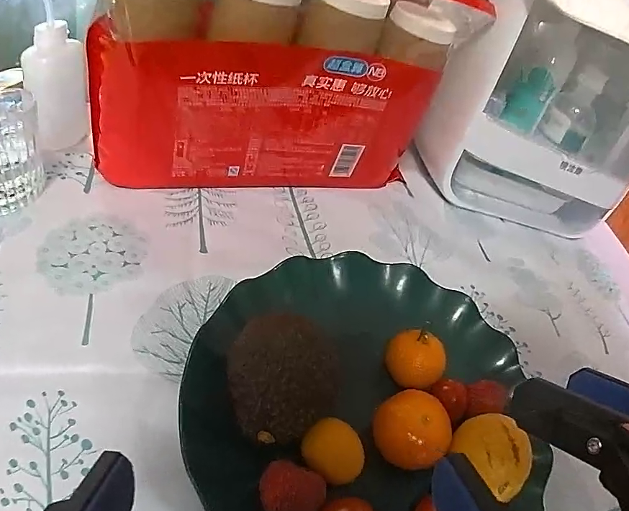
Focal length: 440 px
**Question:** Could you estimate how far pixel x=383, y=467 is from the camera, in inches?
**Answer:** Around 9 inches.

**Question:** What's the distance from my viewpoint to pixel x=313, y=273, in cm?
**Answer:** Around 31 centimeters.

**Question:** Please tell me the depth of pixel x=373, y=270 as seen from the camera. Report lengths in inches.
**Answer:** Around 13 inches.

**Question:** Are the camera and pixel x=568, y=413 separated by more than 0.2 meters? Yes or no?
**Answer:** No.

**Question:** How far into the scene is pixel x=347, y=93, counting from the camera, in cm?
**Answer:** Around 33 centimeters.

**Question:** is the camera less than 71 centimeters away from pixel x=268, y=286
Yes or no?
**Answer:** Yes.

